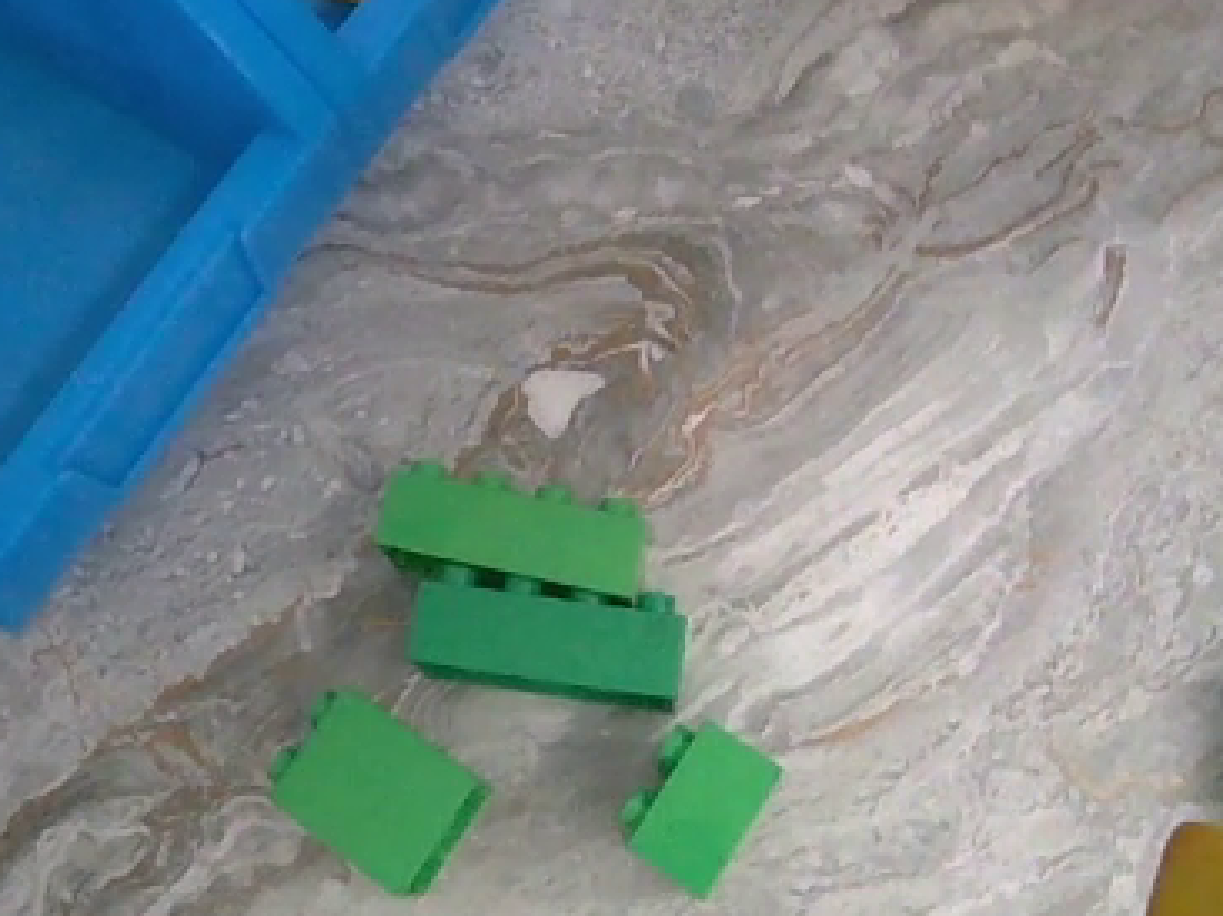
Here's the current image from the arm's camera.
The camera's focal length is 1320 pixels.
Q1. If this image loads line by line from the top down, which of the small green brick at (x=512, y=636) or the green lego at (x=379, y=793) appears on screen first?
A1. the small green brick

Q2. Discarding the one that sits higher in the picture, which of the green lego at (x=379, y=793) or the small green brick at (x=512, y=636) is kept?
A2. the green lego

